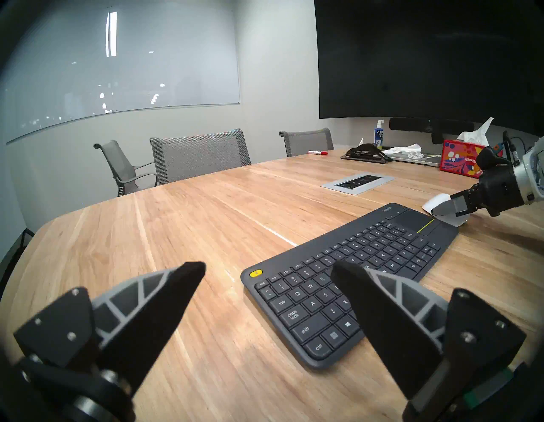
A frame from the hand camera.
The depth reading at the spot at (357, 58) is forty-seven inches.
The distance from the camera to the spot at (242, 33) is eighty-seven inches.
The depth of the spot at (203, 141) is thirty-eight inches.
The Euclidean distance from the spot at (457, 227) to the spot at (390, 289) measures sixteen inches.
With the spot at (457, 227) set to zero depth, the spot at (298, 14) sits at forty-eight inches.
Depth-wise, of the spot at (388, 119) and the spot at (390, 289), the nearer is the spot at (390, 289).
